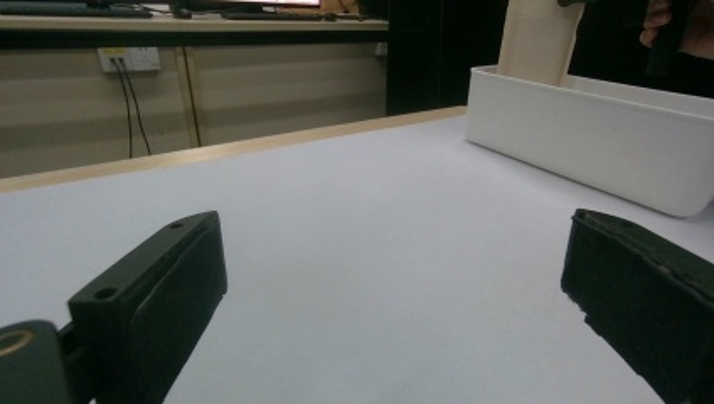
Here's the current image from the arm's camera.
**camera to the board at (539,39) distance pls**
44 cm

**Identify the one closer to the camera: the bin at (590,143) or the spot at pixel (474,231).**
the spot at pixel (474,231)

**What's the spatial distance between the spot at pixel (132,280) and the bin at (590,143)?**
42 cm

